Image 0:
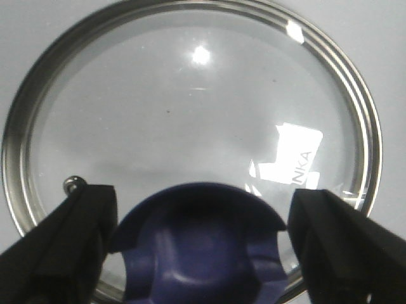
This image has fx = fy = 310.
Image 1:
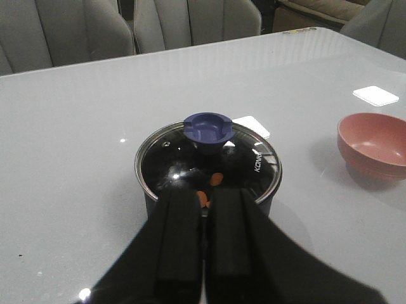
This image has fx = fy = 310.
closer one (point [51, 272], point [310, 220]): point [51, 272]
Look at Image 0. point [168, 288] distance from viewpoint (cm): 10.1
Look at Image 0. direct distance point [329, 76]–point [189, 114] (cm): 6.5
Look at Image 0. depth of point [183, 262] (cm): 10.3
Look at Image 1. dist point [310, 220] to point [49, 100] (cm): 56.9
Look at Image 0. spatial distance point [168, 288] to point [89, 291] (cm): 2.8
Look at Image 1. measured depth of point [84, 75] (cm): 77.8
